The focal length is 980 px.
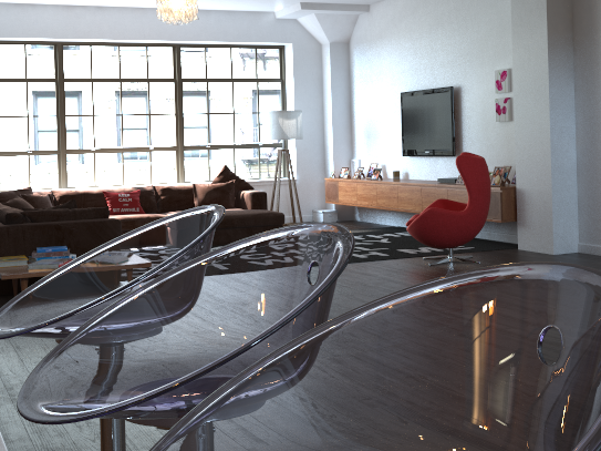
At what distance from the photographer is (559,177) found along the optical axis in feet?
30.1

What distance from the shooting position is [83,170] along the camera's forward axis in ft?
43.9

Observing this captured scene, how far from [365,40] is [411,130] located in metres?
1.89

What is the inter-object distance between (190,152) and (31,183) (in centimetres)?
214

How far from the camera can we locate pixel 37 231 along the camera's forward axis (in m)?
8.16

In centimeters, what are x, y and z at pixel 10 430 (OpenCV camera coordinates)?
(-118, 83, 425)

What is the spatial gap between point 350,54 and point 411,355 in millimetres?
13083

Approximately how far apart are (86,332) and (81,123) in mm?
12029

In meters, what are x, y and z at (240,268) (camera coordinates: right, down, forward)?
(-0.10, 0.07, 1.69)

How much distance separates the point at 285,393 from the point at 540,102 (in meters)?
8.55

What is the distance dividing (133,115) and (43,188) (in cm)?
150

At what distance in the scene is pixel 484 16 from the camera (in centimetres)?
1057

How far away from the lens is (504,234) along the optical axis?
1050cm

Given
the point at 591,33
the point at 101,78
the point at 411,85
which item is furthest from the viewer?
the point at 101,78

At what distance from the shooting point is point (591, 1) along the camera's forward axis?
8839mm

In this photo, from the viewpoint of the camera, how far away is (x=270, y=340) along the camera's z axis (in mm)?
1285

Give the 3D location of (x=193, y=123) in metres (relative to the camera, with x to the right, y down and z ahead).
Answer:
(-1.49, -1.43, 13.85)

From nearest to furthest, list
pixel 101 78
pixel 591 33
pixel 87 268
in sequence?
pixel 87 268, pixel 591 33, pixel 101 78

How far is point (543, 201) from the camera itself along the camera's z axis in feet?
30.5

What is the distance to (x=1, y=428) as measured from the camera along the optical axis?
4295 millimetres

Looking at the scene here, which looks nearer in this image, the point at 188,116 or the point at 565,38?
the point at 565,38

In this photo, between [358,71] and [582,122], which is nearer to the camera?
[582,122]

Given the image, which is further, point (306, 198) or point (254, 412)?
point (306, 198)
